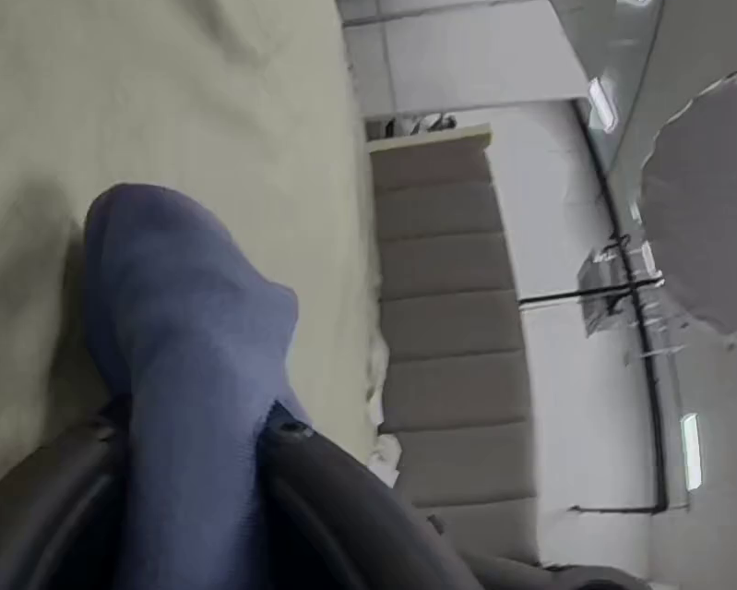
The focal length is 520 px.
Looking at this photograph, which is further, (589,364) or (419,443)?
(589,364)

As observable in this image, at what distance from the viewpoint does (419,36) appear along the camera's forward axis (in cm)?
329.6

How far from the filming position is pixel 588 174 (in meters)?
7.848

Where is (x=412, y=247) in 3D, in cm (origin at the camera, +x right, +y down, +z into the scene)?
(11.2, -11.4, 133.0)

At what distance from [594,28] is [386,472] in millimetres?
9901

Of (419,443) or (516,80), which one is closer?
(419,443)

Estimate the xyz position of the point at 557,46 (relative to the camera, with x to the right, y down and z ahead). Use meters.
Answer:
(1.323, -1.497, 3.088)

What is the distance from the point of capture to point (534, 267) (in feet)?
24.671

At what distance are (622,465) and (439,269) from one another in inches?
294.15

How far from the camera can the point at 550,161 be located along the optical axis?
26.462 feet

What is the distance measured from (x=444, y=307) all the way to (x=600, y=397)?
699.1cm

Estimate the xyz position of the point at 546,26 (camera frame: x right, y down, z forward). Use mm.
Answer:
(1315, -1696, 3184)

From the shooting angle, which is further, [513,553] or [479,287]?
[479,287]

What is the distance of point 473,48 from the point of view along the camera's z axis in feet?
10.428

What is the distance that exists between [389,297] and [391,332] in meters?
0.089

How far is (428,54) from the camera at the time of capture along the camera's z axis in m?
3.206

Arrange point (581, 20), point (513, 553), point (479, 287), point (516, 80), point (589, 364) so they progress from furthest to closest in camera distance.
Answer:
1. point (581, 20)
2. point (589, 364)
3. point (516, 80)
4. point (479, 287)
5. point (513, 553)

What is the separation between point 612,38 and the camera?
320.83 inches

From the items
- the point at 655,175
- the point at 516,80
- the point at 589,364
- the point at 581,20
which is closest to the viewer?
the point at 655,175

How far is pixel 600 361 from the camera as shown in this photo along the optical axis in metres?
7.424

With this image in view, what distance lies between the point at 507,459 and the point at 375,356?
39.0cm

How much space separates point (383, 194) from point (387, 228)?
0.369 ft

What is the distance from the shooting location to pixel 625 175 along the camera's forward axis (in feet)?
25.452
